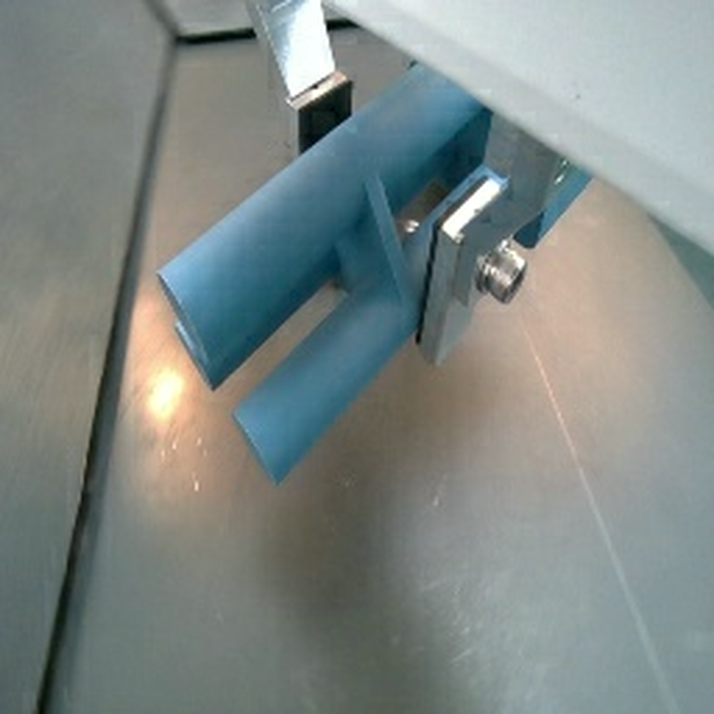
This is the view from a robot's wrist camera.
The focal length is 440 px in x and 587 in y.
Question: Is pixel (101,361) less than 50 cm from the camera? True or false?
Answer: True.

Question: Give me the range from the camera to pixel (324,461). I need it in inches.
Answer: 8.9 in.

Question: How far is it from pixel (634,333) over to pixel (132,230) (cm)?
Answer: 33.7 cm.

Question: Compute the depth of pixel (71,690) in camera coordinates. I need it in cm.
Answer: 18.0 cm.

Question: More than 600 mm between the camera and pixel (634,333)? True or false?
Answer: False.

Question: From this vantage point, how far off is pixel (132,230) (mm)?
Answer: 311 mm.

